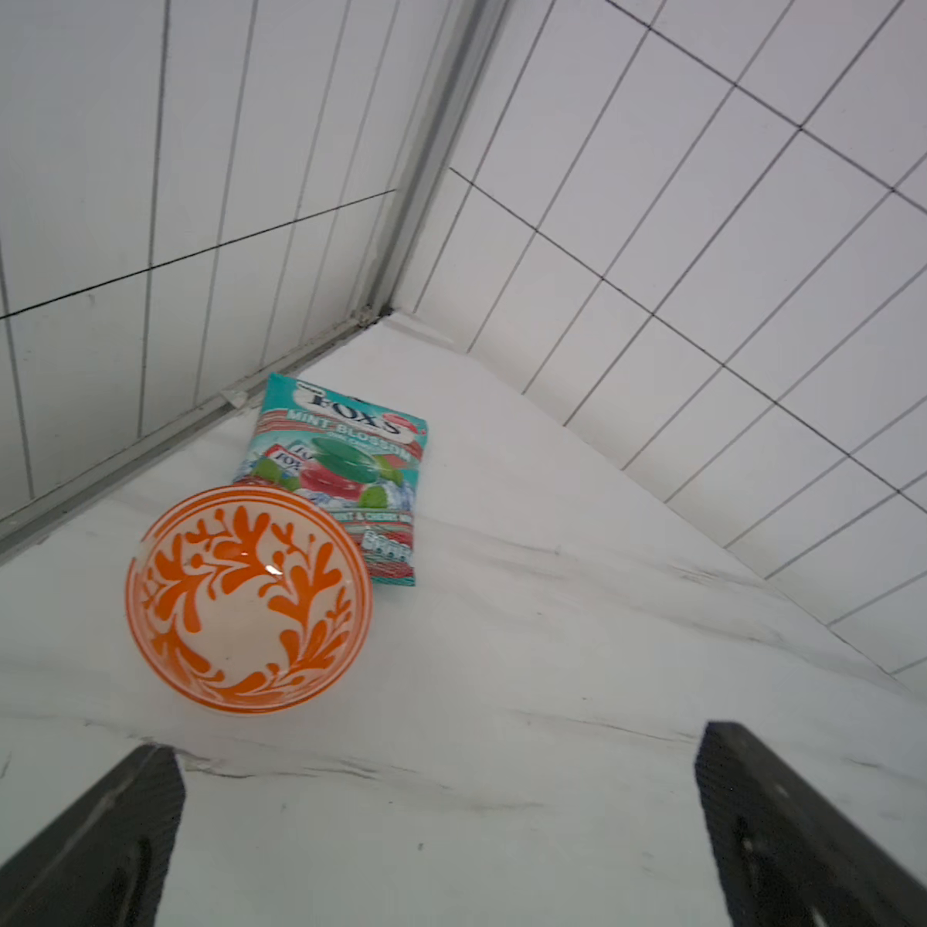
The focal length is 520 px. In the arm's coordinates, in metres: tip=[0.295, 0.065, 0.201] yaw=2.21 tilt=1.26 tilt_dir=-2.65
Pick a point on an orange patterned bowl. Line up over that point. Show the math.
Orange patterned bowl: at (246, 584)
Where the gripper would land: (223, 892)
Error right in the image ~ -0.020 m (measured in the arm's xy plane; from this camera angle, the point appears right of the landing spot)
Error up in the image ~ 0.122 m
Image right, in the arm's axes = (cos(yaw), sin(yaw)) = (cos(2.21), sin(2.21)) = (-0.597, 0.803)
Image up, in the arm's axes = (-sin(yaw), cos(yaw)) = (-0.803, -0.597)
Move = error right * image right + error up * image up = -0.020 * (-0.597, 0.803) + 0.122 * (-0.803, -0.597) = (-0.086, -0.089) m
New position = tip + move = (0.295, 0.065) + (-0.086, -0.089) = (0.209, -0.024) m
Length of the move = sqrt((-0.086)**2 + (-0.089)**2) = 0.124 m
Lined up to begin with (within 0.02 m)? 0.124 >= 0.02, so no
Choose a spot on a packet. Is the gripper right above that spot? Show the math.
Packet: at (333, 449)
Where the gripper would land: (223, 892)
Error right in the image ~ 0.018 m
Error up in the image ~ 0.230 m
Image right, in the arm's axes = (cos(yaw), sin(yaw)) = (cos(2.21), sin(2.21)) = (-0.597, 0.803)
Image up, in the arm's axes = (-sin(yaw), cos(yaw)) = (-0.803, -0.597)
Move = error right * image right + error up * image up = 0.018 * (-0.597, 0.803) + 0.230 * (-0.803, -0.597) = (-0.195, -0.123) m
New position = tip + move = (0.295, 0.065) + (-0.195, -0.123) = (0.100, -0.058) m
Length of the move = sqrt((-0.195)**2 + (-0.123)**2) = 0.231 m
Lined up (within 0.02 m)? 0.231 >= 0.02, so no
